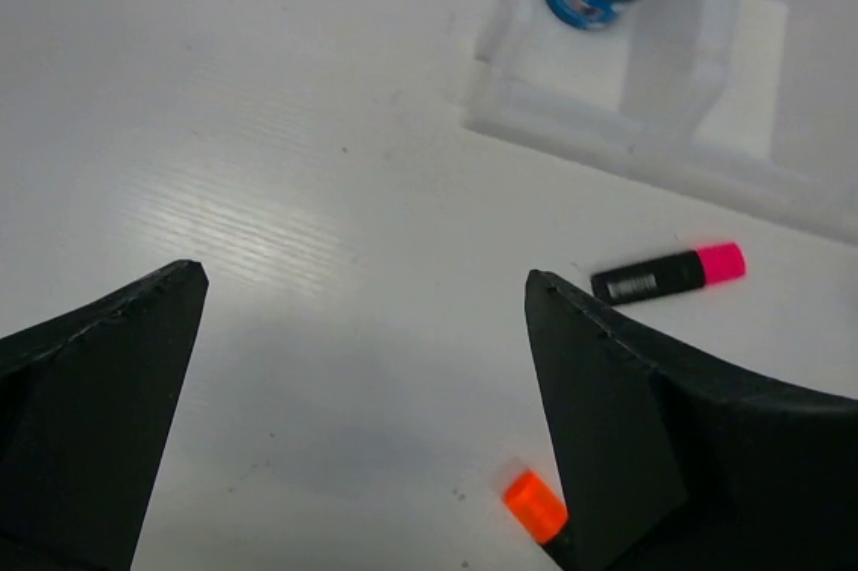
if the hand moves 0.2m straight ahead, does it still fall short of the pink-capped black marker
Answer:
Nope.
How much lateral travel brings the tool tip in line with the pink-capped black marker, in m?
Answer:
The left/right gap between the gripper fingers and the pink-capped black marker measures 0.20m to the right.
